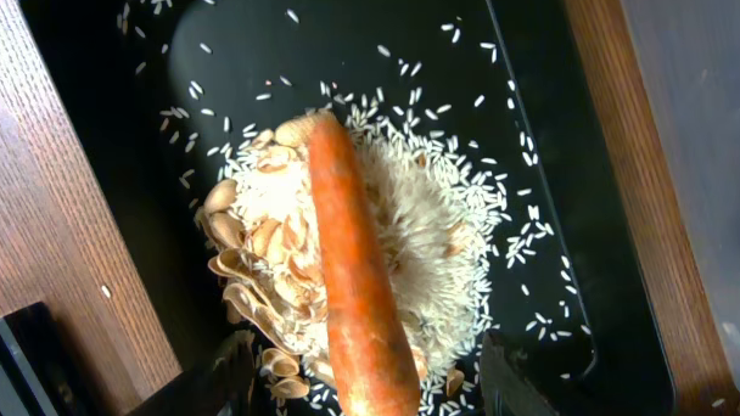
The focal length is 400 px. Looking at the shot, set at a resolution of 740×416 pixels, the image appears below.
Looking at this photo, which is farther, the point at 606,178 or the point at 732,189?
the point at 732,189

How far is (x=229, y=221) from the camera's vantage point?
187mm

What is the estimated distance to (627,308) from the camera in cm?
16.3

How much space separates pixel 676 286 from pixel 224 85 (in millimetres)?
240

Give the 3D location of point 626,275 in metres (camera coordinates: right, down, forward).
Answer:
(0.103, 0.027, 0.157)

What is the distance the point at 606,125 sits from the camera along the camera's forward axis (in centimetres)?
18.5

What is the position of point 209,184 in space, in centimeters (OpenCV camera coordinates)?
(-7.7, -1.1, 19.0)

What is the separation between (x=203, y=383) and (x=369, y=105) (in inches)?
5.65

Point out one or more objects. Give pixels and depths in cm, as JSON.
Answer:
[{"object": "orange carrot", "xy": [358, 294], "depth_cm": 15.9}, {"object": "shallow black tray", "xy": [343, 40], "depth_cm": 18.1}]

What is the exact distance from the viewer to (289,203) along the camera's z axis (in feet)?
0.595

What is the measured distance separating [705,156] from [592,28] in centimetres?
8.1

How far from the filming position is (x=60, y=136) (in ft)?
0.634

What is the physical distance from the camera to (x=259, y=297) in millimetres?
184

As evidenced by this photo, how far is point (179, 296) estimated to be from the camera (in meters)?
0.178

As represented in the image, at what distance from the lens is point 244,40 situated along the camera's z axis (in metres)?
0.182

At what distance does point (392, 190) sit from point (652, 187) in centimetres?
12.5

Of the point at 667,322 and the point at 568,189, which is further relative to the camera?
the point at 667,322

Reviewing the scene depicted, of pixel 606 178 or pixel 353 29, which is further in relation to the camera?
pixel 353 29
